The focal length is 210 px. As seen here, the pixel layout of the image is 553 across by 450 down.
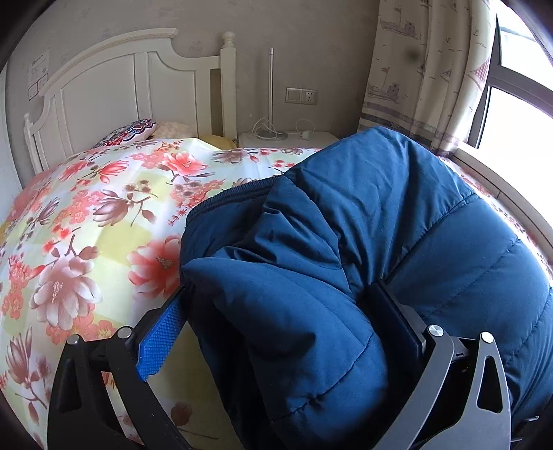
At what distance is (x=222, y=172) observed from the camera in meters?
0.333

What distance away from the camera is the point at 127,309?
0.448 feet

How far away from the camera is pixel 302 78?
0.896 m

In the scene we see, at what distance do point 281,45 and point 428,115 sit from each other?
2.458ft

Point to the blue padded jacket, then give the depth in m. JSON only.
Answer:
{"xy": [380, 215], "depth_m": 0.114}

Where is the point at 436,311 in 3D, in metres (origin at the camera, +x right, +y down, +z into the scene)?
(0.088, 0.046, 0.087)

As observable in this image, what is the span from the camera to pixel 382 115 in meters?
0.777

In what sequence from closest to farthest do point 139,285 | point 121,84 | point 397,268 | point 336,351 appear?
point 336,351 → point 397,268 → point 139,285 → point 121,84

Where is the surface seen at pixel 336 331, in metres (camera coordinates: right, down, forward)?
(0.021, 0.036, 0.067)

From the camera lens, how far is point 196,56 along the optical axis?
0.712 m

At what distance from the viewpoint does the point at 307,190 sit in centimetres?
11.4

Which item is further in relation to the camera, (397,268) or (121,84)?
(121,84)

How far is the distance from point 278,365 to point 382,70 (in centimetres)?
107.1

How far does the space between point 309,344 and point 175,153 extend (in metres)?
0.381

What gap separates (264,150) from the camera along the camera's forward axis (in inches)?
16.52

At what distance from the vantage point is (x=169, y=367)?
11.5 centimetres

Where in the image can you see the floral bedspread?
(86, 215)

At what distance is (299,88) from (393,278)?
1.115m

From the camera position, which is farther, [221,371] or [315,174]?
[315,174]
